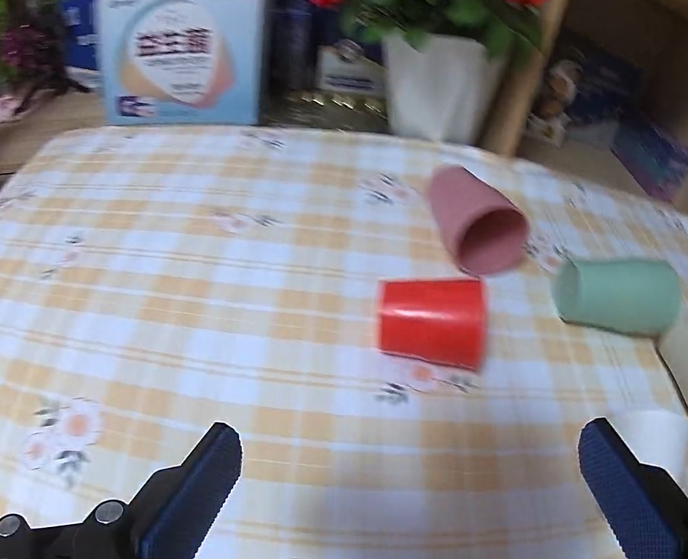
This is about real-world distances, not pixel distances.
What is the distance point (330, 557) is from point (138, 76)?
2.192 feet

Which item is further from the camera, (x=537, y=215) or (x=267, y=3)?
(x=267, y=3)

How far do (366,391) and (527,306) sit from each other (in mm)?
171

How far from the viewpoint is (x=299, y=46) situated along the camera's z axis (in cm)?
64.7

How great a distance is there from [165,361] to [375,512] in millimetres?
170

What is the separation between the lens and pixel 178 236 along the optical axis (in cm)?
36.6

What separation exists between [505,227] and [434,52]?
0.239 m

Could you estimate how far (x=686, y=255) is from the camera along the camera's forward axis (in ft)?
1.484

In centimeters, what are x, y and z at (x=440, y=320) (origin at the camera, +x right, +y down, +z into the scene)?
(5.9, 2.5, 25.3)

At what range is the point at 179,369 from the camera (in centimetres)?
26.6

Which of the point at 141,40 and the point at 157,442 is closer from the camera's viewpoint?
the point at 157,442

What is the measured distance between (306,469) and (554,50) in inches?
28.54

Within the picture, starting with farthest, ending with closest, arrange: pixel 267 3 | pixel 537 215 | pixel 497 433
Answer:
pixel 267 3
pixel 537 215
pixel 497 433

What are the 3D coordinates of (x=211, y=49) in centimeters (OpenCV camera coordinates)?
(-20.3, -33.3, 52.5)

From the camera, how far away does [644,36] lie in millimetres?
615

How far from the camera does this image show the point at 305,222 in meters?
0.394

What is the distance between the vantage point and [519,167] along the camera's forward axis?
0.519 meters

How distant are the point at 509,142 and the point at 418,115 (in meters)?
0.126

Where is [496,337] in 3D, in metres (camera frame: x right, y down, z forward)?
(0.119, 0.045, 0.312)

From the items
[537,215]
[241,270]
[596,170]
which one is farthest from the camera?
[596,170]

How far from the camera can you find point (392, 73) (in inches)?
20.03

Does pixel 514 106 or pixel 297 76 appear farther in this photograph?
pixel 297 76

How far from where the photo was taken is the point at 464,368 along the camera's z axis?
0.941 feet
